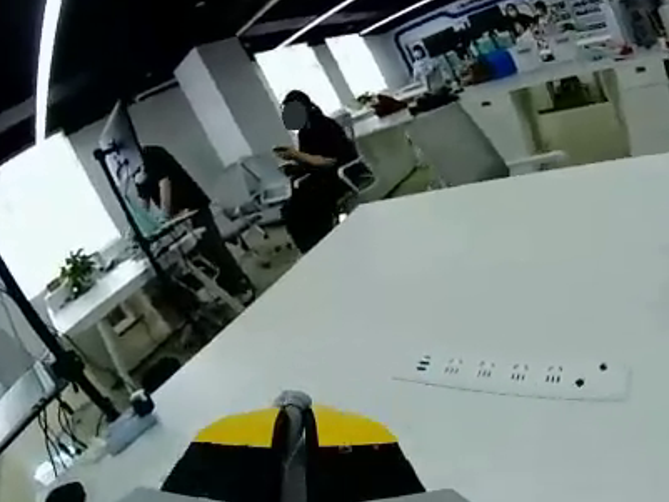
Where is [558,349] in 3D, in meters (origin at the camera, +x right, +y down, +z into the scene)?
(0.260, 0.110, 0.334)

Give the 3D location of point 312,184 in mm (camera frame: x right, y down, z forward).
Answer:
(-142, -455, 2371)

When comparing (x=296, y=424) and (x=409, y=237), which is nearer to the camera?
(x=296, y=424)

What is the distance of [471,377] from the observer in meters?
0.366

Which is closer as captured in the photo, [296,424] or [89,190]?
[296,424]

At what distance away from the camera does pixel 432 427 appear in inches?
13.00

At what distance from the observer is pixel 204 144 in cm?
449.8

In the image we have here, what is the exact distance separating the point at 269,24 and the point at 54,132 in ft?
11.421

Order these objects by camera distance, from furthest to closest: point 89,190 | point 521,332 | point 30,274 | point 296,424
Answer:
point 89,190 > point 30,274 > point 521,332 > point 296,424

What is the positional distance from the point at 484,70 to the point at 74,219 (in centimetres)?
484.1

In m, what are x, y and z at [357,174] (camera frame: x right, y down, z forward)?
(0.171, -0.536, 2.435)

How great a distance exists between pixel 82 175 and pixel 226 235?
2355mm

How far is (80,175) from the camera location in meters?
3.583

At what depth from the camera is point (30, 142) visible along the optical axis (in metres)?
3.067

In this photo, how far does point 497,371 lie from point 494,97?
2.266m

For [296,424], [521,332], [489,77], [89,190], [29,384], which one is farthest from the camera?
[89,190]

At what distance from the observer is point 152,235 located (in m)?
1.659

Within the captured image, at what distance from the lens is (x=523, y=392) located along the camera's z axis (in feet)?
1.025

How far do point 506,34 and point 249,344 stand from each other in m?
5.647

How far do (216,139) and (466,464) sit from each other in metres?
4.621

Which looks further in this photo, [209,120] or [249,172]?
[209,120]

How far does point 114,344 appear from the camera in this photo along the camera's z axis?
1823 millimetres

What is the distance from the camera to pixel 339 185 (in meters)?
2.370
